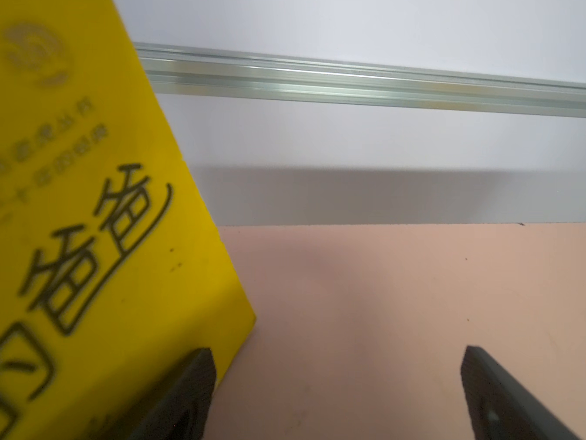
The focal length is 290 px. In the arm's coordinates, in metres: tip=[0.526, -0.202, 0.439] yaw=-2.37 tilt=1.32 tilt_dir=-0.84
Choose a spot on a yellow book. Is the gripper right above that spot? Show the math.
Yellow book: pixel (30, 216)
Going straight down, the gripper lands at: (325, 392)
Gap right in the image ~ -0.064 m
Gap up in the image ~ -0.001 m
Image right, in the arm's axes = (cos(yaw), sin(yaw)) = (cos(-2.37), sin(-2.37)) = (-0.717, -0.697)
Image up, in the arm's axes = (-sin(yaw), cos(yaw)) = (0.697, -0.717)
Move = gap right * image right + gap up * image up = -0.064 * (-0.717, -0.697) + (-0.001) * (0.697, -0.717) = (0.045, 0.045) m
New position = tip + move = (0.526, -0.202) + (0.045, 0.045) = (0.571, -0.157) m
Length of the move = sqrt(0.045**2 + 0.045**2) = 0.064 m
Lined up (within 0.02 m)? 0.064 >= 0.02, so no
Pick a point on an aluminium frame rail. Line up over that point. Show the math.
Aluminium frame rail: pixel (414, 86)
Going straight down, the gripper lands at: (325, 392)
Gap right in the image ~ 0.085 m
Gap up in the image ~ 0.266 m
Image right, in the arm's axes = (cos(yaw), sin(yaw)) = (cos(-2.37), sin(-2.37)) = (-0.717, -0.697)
Image up, in the arm's axes = (-sin(yaw), cos(yaw)) = (0.697, -0.717)
Move = gap right * image right + gap up * image up = 0.085 * (-0.717, -0.697) + 0.266 * (0.697, -0.717) = (0.124, -0.250) m
New position = tip + move = (0.526, -0.202) + (0.124, -0.250) = (0.650, -0.452) m
Length of the move = sqrt(0.124**2 + (-0.250)**2) = 0.279 m
Already lined up (within 0.02 m)? 0.279 >= 0.02, so no
